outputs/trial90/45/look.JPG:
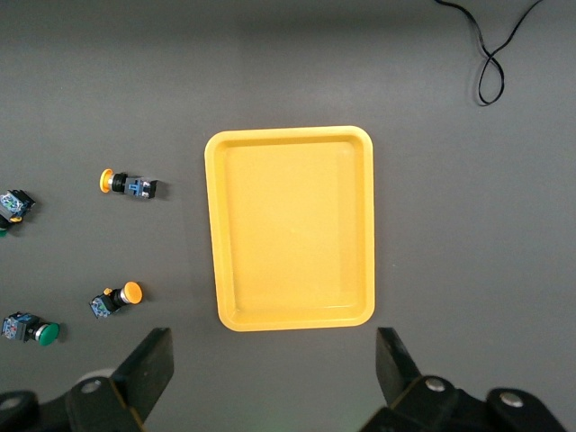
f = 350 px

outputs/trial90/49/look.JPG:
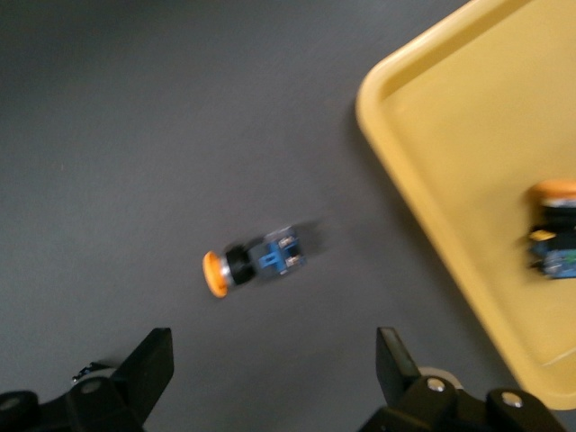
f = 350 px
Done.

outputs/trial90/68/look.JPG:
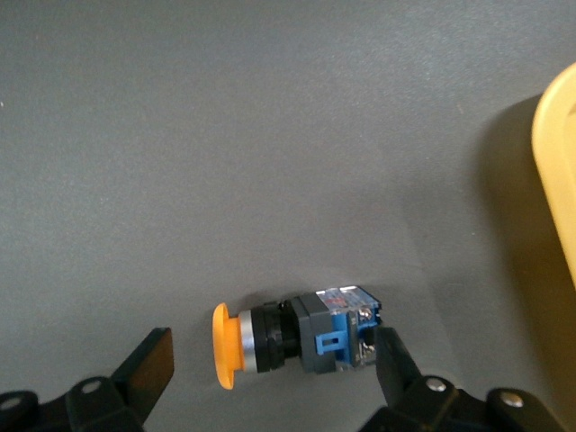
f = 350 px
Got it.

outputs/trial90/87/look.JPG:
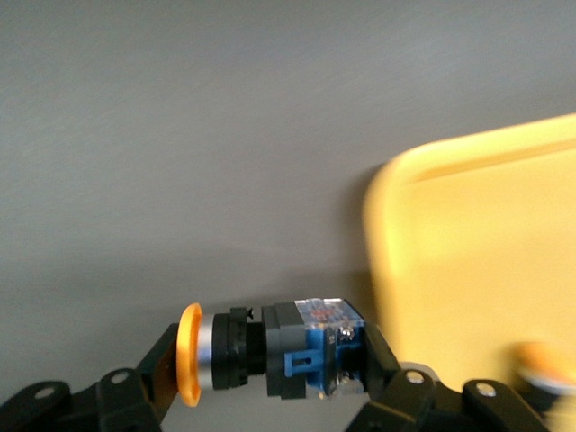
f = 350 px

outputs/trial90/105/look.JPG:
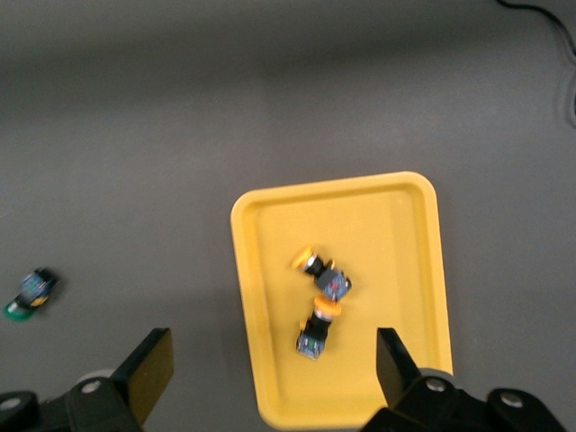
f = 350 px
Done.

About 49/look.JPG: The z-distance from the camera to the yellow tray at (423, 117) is 29.3 cm.
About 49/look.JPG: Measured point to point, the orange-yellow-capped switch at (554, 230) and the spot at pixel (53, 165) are 43.1 cm apart.
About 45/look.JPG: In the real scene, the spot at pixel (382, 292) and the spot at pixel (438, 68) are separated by 38.5 cm, point to point.
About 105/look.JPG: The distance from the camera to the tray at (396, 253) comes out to 47.1 cm.
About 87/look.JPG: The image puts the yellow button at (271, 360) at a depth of 13.3 cm.
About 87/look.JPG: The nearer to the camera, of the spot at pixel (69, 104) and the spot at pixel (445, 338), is the spot at pixel (69, 104).
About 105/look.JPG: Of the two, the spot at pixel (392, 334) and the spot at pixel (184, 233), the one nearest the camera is the spot at pixel (392, 334).
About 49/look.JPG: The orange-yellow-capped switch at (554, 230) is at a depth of 27.9 cm.
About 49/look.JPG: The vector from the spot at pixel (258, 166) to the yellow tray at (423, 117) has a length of 14.6 cm.
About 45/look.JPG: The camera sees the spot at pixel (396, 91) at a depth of 56.3 cm.
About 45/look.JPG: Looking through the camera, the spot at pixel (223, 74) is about 55.9 cm away.
